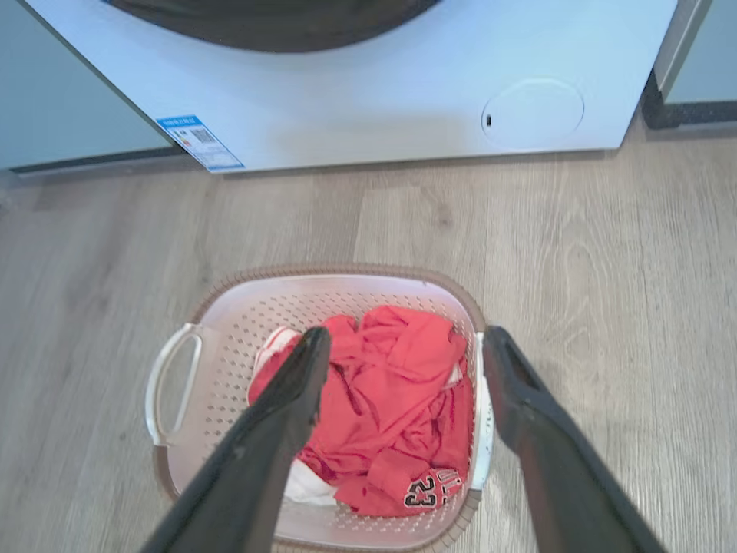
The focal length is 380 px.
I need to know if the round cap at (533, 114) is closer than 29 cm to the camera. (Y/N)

N

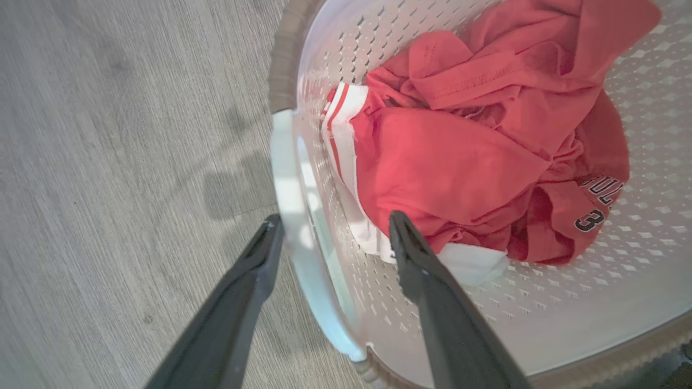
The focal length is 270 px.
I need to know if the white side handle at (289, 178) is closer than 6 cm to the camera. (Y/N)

N

